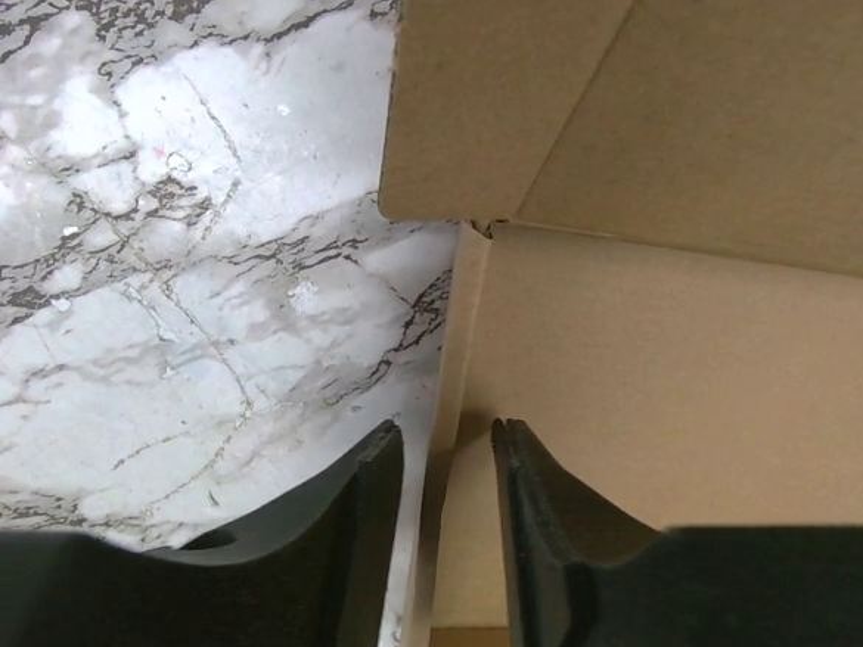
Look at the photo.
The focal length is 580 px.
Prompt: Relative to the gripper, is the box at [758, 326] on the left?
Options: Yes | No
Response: No

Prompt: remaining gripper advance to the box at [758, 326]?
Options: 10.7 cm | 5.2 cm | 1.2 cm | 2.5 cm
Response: 2.5 cm

